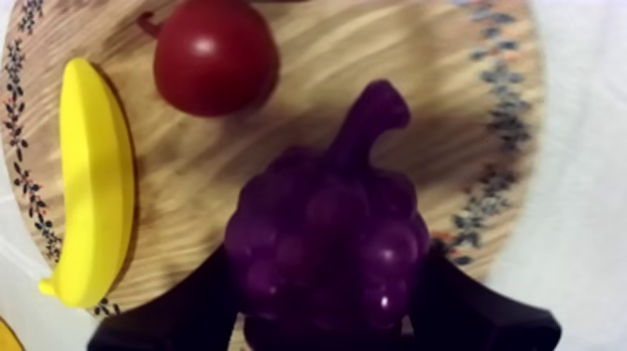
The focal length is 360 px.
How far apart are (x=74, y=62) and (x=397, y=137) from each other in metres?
0.169

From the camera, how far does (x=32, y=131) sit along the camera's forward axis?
0.182 metres

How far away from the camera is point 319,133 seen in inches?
6.48

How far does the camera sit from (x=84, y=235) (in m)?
0.152

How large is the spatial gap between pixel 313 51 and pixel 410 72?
4.4 centimetres

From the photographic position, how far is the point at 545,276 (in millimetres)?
166

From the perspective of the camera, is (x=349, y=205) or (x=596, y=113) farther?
(x=596, y=113)

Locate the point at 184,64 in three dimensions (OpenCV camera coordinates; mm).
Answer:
(-49, -43, 125)

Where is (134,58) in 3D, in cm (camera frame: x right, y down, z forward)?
(-9.5, -6.4, 16.8)

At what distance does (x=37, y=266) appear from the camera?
21.9 centimetres

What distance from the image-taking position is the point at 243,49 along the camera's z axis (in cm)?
13.1

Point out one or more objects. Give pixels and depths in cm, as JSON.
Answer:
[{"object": "banana", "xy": [92, 182], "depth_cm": 14.7}, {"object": "small red fruit", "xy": [215, 57], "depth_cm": 12.6}, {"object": "round wooden board", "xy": [439, 102], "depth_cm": 14.8}]

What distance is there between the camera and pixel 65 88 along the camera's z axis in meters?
0.148

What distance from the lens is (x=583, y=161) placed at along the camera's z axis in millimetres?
150

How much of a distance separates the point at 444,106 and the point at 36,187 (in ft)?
0.817

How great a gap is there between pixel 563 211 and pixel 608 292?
7.7 cm

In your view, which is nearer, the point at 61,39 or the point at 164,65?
the point at 164,65

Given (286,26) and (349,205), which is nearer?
(349,205)
